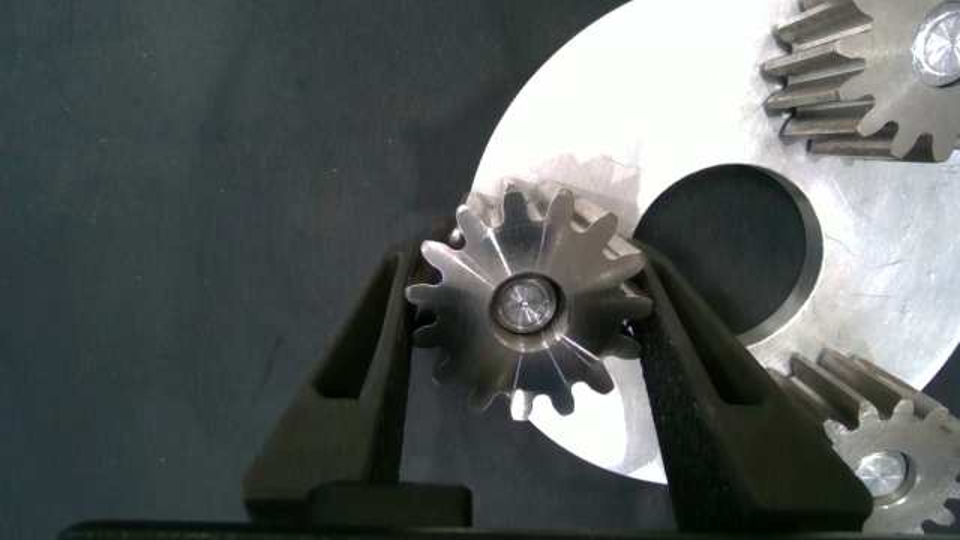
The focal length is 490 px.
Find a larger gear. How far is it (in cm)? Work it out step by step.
Pixel: (525, 312)
Edges: (407, 290), (649, 302)
Apparent size = √((649 - 407)² + (302 - 290)²) = 242 px
Actual size ≈ 5.0 cm
Distance = focal length · actual size / apparent size = 490 · 5.0 / 242 = 10.1 cm
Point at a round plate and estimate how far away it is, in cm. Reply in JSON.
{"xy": [885, 255], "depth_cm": 12.3}
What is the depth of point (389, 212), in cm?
12.9
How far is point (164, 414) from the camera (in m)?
0.146
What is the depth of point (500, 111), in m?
0.122
